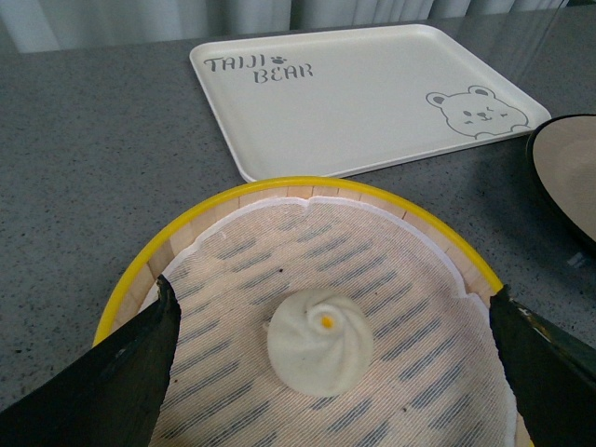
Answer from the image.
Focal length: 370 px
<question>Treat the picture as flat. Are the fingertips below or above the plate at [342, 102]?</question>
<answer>In the picture, the fingertips are below the plate at [342, 102].</answer>
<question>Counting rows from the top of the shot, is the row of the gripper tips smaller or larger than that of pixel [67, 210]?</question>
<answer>The row number is larger for the gripper tips.</answer>
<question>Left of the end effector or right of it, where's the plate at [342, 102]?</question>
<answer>That's right.</answer>
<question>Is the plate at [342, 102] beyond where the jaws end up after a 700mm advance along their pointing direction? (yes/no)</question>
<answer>No</answer>
